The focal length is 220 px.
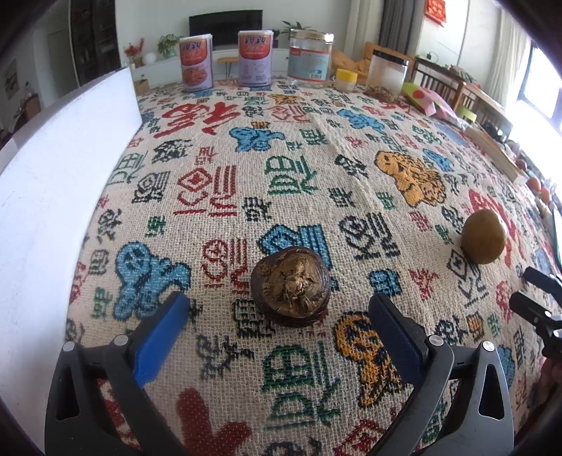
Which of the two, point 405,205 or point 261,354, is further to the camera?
point 405,205

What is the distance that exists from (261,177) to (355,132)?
0.159 metres

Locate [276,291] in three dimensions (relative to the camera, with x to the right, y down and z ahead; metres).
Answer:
(-0.001, 0.027, 0.097)

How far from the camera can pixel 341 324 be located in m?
0.110

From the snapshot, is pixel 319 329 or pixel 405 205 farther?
pixel 405 205

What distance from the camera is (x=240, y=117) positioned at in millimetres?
256

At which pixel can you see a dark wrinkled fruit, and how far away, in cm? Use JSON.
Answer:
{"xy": [291, 286], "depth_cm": 9.5}

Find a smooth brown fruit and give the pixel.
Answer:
[484, 236]

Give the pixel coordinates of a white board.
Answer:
(53,175)

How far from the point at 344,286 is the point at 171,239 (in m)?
0.117

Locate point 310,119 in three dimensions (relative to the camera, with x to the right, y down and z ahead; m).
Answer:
(0.042, -0.149, 0.257)

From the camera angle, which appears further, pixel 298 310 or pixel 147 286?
pixel 147 286

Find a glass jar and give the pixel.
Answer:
(309, 58)

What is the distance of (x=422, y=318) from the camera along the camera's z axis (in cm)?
10.9

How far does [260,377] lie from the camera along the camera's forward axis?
91 mm

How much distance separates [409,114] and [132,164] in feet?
1.653

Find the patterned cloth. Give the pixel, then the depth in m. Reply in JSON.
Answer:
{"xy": [316, 147], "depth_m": 0.215}

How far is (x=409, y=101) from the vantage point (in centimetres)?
40.1

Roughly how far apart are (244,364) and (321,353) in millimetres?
40

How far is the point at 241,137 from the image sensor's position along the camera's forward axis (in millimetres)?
220

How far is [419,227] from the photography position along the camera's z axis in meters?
0.156

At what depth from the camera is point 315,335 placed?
0.106m
